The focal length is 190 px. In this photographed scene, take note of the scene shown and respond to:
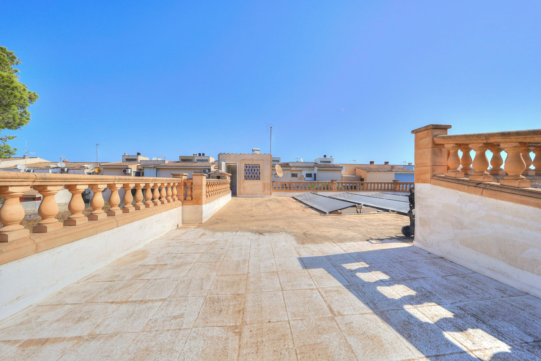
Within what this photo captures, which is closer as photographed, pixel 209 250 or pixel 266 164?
pixel 209 250

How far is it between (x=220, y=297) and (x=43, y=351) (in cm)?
148

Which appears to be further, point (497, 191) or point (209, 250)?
point (209, 250)

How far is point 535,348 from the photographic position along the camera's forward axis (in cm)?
159

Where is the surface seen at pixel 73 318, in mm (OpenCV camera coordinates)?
(-2057, 1436, 2016)

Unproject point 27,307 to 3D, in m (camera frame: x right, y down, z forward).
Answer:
(-2.73, 1.42, 2.17)

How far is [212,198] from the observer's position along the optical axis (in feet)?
26.6

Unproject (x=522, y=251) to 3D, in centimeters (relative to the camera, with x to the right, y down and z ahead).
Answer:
(318, 89, 243)

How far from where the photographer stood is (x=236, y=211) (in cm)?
909

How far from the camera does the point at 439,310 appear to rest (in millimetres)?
2066

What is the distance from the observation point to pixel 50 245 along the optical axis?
2436mm

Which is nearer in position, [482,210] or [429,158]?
[482,210]

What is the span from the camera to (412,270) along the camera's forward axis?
2926mm

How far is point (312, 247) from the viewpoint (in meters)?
4.00

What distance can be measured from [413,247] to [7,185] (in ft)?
20.4

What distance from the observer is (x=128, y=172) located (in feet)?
86.5

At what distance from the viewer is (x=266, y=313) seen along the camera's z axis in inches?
80.7

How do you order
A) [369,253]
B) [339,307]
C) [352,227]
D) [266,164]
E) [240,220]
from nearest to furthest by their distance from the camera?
[339,307]
[369,253]
[352,227]
[240,220]
[266,164]

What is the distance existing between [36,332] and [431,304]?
403 cm

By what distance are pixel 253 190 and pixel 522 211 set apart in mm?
15010

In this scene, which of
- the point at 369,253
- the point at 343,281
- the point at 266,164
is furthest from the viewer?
the point at 266,164

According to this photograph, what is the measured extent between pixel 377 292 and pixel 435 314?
55cm

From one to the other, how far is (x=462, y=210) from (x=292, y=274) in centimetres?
295
